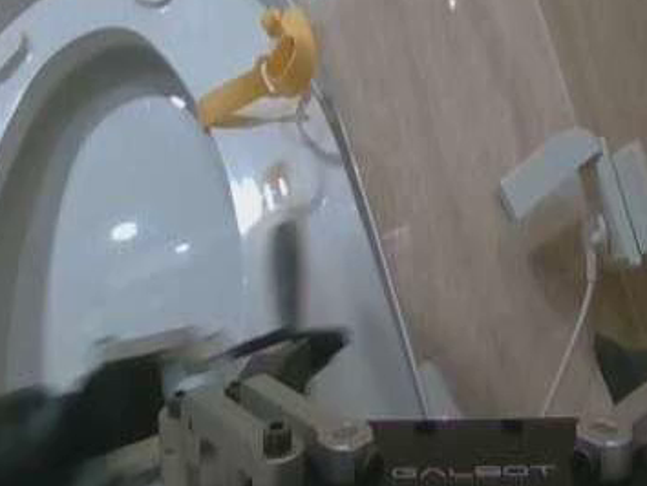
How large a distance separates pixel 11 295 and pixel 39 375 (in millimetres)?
50

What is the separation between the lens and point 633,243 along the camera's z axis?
55.6 centimetres

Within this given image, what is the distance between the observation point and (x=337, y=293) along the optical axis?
0.380 meters

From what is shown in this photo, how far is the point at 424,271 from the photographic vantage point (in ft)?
2.160

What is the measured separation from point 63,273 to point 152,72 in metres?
0.140

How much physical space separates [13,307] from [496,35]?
524 millimetres

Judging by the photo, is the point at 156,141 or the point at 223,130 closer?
the point at 223,130

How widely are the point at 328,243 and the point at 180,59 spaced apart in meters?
0.183

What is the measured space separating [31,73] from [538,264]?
0.499 m

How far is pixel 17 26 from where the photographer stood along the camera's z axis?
0.547 m

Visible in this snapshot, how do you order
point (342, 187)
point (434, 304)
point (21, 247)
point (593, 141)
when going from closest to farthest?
point (342, 187)
point (21, 247)
point (593, 141)
point (434, 304)

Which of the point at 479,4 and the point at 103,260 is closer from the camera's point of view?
the point at 103,260

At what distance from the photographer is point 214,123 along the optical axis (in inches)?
17.56

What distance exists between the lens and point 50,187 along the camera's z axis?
20.61 inches

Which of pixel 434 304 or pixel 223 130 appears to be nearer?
pixel 223 130

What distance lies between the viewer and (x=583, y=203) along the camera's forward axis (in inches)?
24.41

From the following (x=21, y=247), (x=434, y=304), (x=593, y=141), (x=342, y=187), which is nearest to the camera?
(x=342, y=187)

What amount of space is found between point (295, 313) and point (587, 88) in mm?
442

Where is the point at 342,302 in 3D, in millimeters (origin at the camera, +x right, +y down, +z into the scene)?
(14, 27, 378)

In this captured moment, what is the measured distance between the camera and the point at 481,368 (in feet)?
2.064

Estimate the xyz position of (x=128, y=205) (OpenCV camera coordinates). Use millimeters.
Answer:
(-153, -25, 514)

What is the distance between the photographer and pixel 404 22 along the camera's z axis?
713 mm

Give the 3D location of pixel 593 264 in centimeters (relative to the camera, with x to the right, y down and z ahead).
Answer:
(29.6, 1.8, 61.2)
